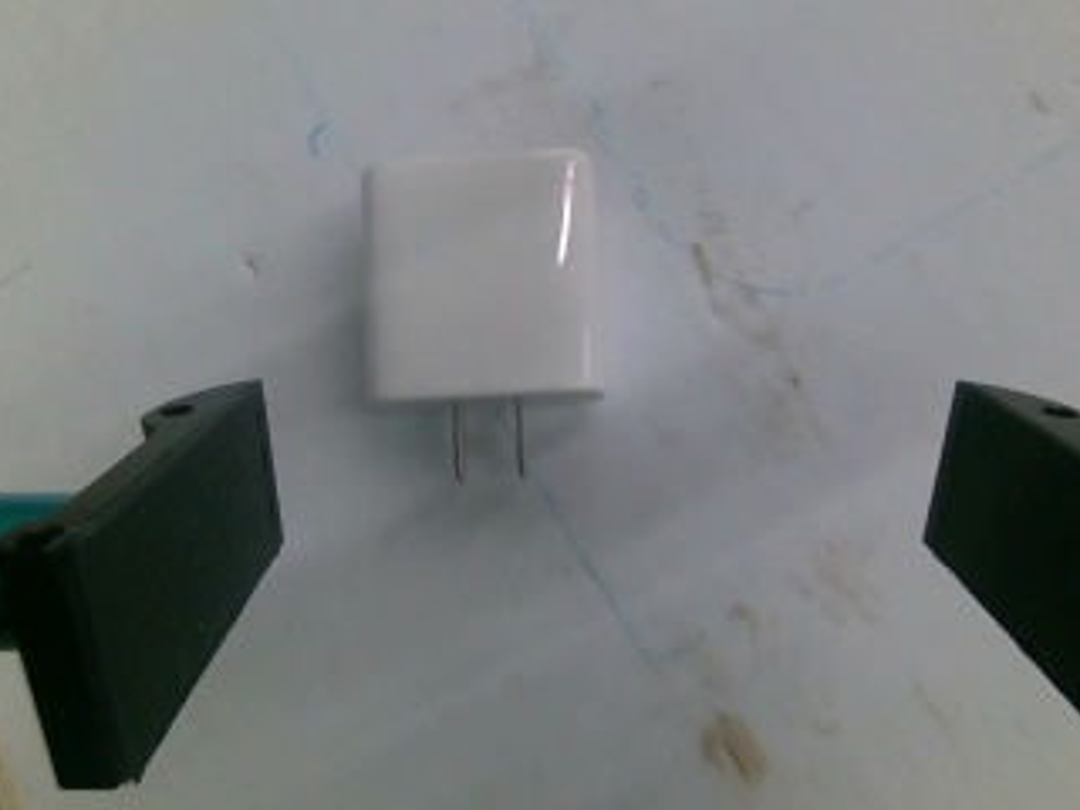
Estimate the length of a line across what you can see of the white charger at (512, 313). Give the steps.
Physical span ≈ 4.4 cm
Edge pixels: (367, 319), (596, 310)
Span in pixels = √((596 - 367)² + (319 - 310)²) = 229 px
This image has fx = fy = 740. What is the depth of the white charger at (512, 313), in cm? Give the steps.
Depth = focal length × physical span / span in pixels = 740 × 4.4 / 229 = 14.2 cm
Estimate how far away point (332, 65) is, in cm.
17.5
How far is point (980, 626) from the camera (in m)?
0.15
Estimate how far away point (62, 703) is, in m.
0.06
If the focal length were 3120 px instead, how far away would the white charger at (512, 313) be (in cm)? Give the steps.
Depth = focal length × physical span / span in pixels = 3120 × 4.4 / 229 = 59.9 cm
